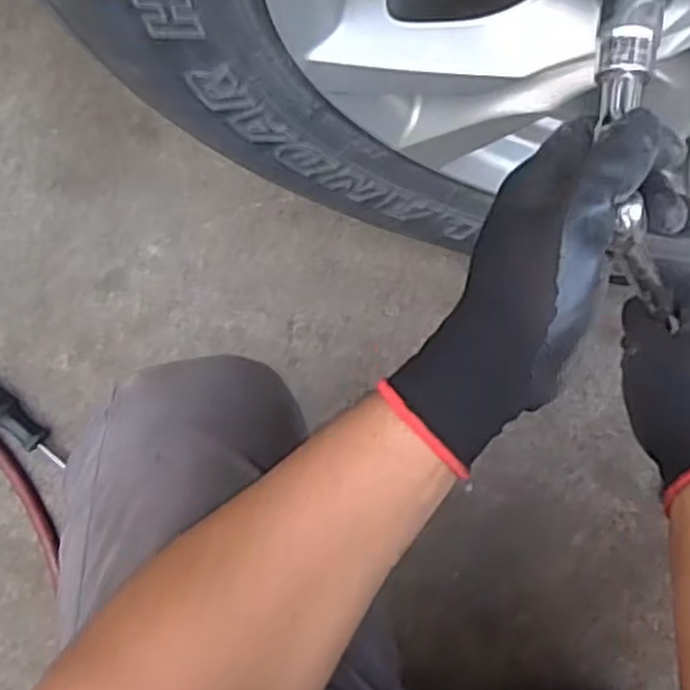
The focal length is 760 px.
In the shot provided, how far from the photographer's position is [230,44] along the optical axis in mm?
387

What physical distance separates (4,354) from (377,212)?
388mm

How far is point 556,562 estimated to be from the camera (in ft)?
2.355

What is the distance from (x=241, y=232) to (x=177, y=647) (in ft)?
1.614

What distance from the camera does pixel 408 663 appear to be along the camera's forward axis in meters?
0.697

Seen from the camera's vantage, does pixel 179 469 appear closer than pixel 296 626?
No

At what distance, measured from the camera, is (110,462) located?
411mm

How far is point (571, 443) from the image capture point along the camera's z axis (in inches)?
28.79

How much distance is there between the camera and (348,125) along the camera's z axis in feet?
1.587

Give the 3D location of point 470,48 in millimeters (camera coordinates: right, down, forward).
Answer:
(65, -154, 400)

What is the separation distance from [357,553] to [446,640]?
43.1 centimetres

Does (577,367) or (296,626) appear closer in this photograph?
(296,626)

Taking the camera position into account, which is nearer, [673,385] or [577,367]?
[673,385]

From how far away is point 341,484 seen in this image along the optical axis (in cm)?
32.0

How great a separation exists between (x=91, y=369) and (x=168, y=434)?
1.115 ft

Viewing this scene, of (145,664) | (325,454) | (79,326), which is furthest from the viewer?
(79,326)

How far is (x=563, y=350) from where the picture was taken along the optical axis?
0.315 metres

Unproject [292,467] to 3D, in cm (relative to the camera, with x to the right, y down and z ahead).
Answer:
(-2.3, 5.4, 33.7)

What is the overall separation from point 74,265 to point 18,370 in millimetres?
111

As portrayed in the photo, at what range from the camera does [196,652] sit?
0.301m

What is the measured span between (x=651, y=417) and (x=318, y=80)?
0.308 m

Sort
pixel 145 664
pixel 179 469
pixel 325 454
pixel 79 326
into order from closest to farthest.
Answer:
pixel 145 664 → pixel 325 454 → pixel 179 469 → pixel 79 326

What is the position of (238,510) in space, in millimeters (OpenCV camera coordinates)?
(-47, 73, 334)
